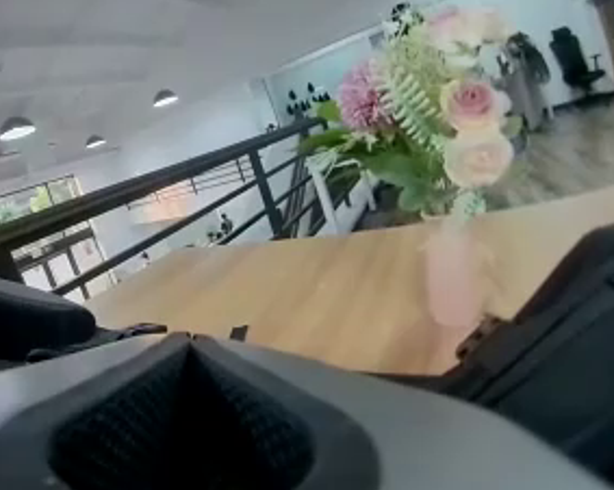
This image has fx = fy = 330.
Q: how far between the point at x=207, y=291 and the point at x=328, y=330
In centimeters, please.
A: Roughly 29.7cm.
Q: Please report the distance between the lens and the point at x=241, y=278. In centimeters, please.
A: Roughly 65.5cm.
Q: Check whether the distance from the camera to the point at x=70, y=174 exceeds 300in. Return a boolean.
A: False
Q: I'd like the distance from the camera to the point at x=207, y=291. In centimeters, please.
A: Roughly 63.6cm.
